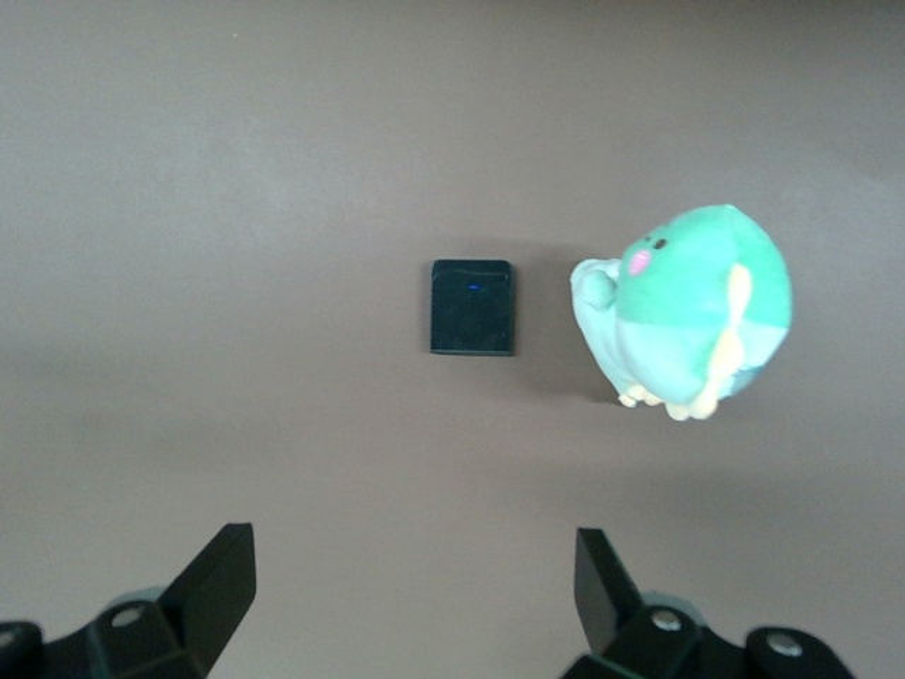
What lateral offset do the fingertips have to make up to be aligned with the green plush toy? Tell me briefly.

Just about 14.6 centimeters to the right.

For alignment with the black phone, what lateral step should the arm take? Answer in a sentence.

It comes to 2.9 centimeters to the right.

For the hand to aim right at the green plush toy, up or down according to its camera? Answer in a sentence.

Shift up, then it points at the green plush toy.

tcp to the black phone along the approach axis, how far
Tell me briefly.

About 33.0 centimeters.

Based on the hand-eye camera, up or down to aim at the black phone? Answer in a sentence.

Head up to aim at the black phone.

how far do I still have to push forward to be even with the green plush toy
Answer in a sentence.

It's 16.3 centimeters.

